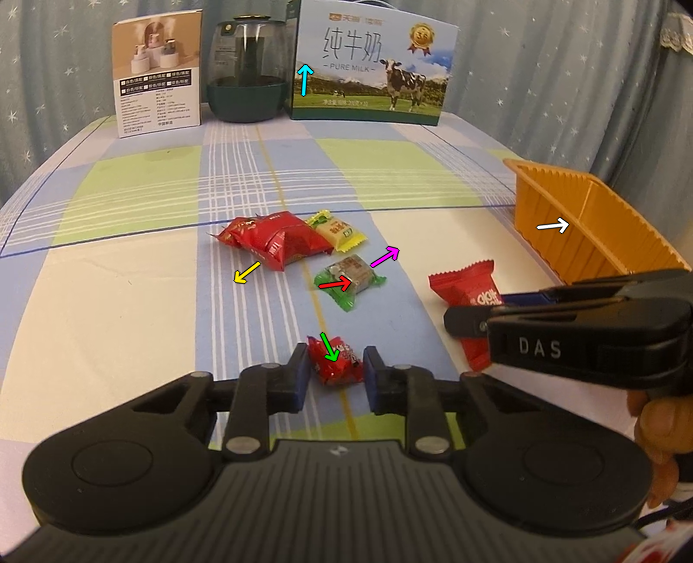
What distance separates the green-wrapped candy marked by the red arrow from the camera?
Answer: around 0.205 m
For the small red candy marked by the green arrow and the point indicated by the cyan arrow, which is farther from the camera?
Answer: the point indicated by the cyan arrow
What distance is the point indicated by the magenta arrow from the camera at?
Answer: around 0.253 m
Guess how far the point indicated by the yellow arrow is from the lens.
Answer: around 0.208 m
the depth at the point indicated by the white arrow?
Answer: around 0.225 m
